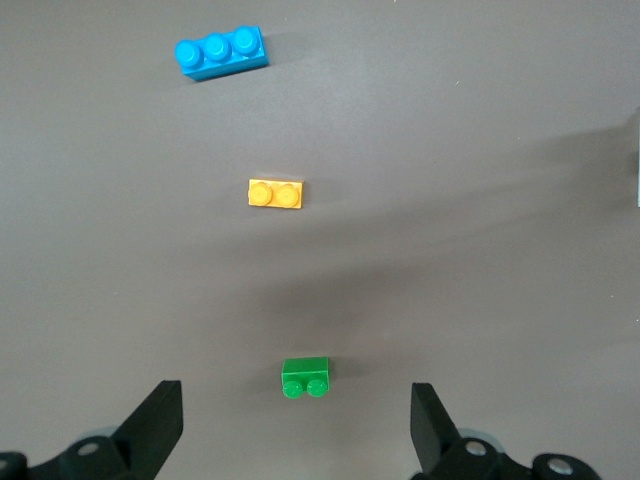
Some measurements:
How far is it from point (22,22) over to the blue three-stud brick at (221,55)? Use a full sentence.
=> distance from point (22,22) to the blue three-stud brick at (221,55) is roughly 24.7 centimetres
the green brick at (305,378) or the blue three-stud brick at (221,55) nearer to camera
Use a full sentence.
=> Of the green brick at (305,378) and the blue three-stud brick at (221,55), nearest the camera position is the blue three-stud brick.
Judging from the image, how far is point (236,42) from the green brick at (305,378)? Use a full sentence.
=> The green brick at (305,378) lies at a distance from point (236,42) of about 41.3 centimetres.
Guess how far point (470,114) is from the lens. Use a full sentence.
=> Point (470,114) lies at roughly 47.3 centimetres from the camera.
